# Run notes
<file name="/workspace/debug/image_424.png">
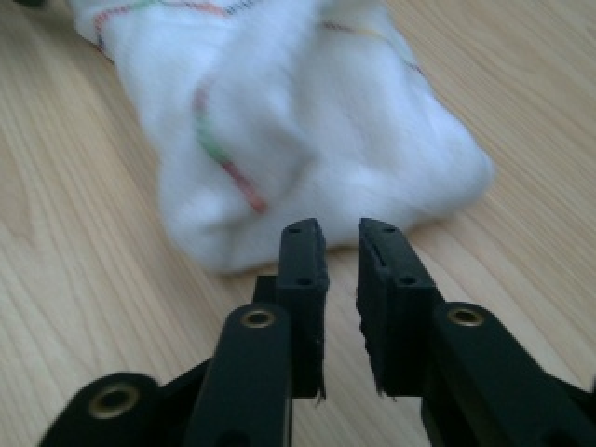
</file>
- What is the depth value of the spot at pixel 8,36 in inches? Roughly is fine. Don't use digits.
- Seven inches.
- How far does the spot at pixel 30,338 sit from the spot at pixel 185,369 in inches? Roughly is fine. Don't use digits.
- Two inches.
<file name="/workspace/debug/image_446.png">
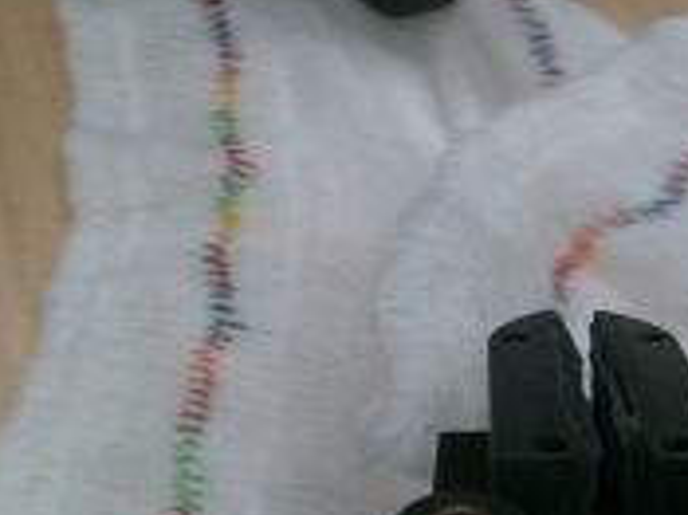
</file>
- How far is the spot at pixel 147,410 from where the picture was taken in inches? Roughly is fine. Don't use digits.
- Six inches.
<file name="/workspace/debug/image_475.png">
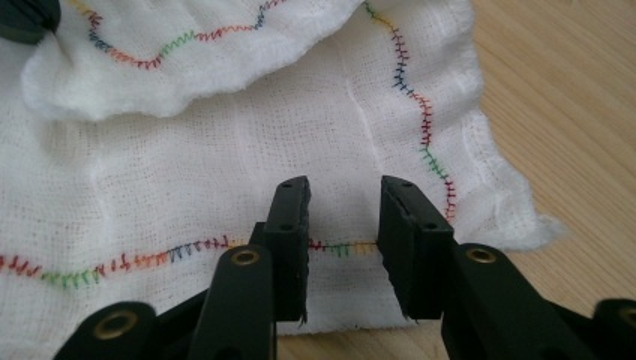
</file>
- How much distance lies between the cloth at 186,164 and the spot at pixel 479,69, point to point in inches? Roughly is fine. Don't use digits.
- Five inches.
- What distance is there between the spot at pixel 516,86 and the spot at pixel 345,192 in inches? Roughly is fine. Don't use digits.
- Four inches.
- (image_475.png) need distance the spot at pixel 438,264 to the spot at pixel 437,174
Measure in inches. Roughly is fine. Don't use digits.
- Two inches.
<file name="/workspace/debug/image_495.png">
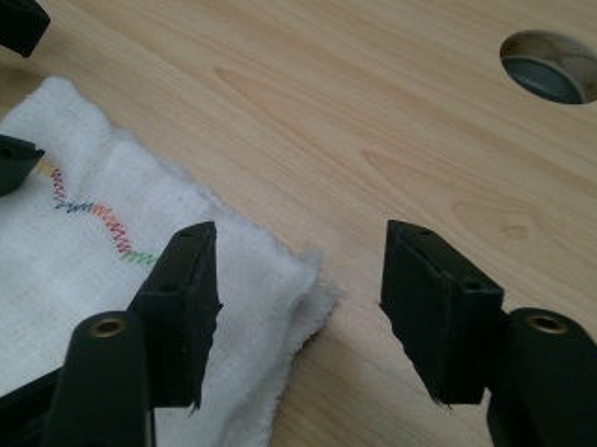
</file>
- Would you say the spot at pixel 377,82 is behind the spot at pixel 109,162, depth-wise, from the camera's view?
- Yes.
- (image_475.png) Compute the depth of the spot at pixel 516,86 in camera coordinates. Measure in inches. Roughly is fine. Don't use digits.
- Six inches.
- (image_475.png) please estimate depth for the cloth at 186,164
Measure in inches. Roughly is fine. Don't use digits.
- Four inches.
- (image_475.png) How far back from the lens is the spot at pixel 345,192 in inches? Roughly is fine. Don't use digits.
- Four inches.
